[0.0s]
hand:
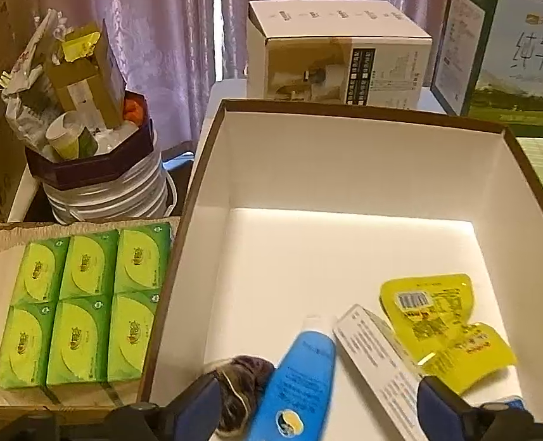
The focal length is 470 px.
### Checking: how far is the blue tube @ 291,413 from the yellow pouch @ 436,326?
I'd say 12.7 cm.

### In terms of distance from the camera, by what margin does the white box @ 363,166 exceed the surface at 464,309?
I'd say 5.6 cm.

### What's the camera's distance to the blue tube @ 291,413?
26.2 cm.

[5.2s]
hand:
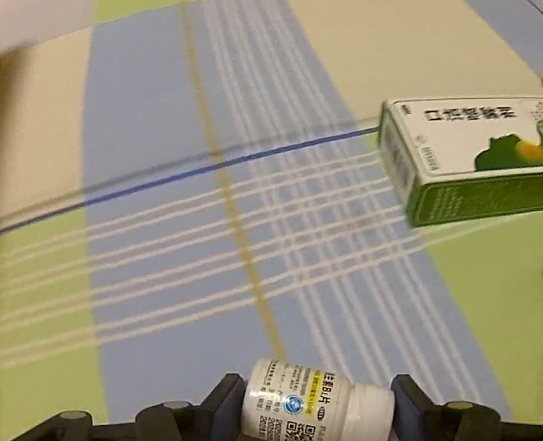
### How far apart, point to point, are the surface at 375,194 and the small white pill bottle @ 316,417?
About 11.4 cm, straight-line.

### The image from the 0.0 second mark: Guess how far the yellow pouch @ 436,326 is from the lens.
31.7 cm, roughly.

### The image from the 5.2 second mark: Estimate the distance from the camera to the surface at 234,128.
That's 23.6 cm.

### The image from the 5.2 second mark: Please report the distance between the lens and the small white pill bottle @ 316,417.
The depth is 12.5 cm.

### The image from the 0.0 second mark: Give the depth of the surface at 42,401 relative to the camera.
Depth: 48.9 cm.

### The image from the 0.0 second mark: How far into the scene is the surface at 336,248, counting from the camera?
It's 39.6 cm away.

